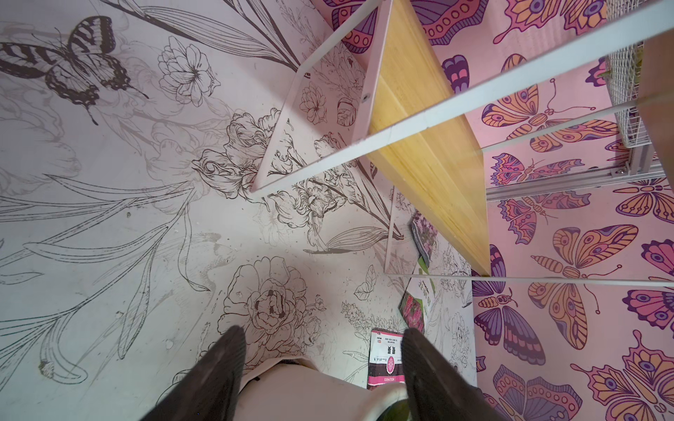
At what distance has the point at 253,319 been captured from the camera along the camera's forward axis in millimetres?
249

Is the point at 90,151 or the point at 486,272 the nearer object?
the point at 90,151

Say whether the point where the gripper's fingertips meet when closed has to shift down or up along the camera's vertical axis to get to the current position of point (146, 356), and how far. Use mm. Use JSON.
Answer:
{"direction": "down", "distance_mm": 60}

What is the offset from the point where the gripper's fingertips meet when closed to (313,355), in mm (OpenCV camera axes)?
(-16, 124, 199)

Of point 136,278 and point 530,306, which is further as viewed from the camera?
point 530,306

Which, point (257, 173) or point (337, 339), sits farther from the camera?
point (337, 339)

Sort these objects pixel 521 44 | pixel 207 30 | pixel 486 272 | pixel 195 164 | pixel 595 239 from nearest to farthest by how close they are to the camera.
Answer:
pixel 195 164, pixel 207 30, pixel 486 272, pixel 521 44, pixel 595 239

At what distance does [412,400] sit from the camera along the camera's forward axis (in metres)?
0.085

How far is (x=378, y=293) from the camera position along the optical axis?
407 mm

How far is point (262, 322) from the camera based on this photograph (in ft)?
0.834

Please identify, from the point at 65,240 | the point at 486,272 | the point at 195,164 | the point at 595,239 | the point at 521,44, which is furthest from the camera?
the point at 595,239

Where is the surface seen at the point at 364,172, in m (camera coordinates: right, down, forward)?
(0.069, -0.058, 0.430)

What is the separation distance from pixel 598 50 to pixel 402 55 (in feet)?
0.472

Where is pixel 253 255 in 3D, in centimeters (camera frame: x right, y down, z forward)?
(-8.0, 5.0, 25.8)

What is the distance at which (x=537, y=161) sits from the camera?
69.9 centimetres

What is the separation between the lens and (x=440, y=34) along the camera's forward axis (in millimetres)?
443

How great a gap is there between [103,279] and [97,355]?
1.92 inches

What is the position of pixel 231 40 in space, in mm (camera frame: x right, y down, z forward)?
(-112, -183, 278)

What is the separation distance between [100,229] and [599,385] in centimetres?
95.3

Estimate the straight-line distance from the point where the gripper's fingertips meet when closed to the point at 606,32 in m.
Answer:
0.148

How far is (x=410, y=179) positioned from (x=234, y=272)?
0.189 m

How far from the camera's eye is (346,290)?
35.2cm

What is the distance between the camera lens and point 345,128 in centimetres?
40.9

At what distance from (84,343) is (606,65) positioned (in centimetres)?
82.3

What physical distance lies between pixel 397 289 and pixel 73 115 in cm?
47.8

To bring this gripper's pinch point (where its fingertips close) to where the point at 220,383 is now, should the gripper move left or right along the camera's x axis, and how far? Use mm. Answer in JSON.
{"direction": "left", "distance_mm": 33}

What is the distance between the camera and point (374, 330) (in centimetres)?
38.1
